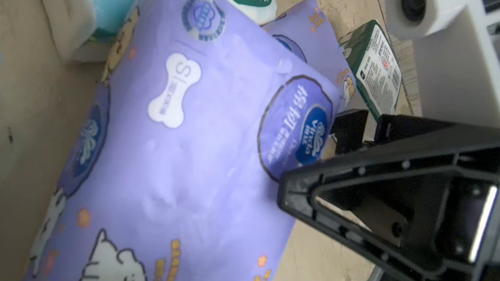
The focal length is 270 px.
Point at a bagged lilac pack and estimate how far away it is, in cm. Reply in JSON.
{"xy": [166, 228], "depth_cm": 9.3}
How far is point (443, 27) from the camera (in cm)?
12.6
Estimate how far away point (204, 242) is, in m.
0.100
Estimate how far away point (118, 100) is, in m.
0.088
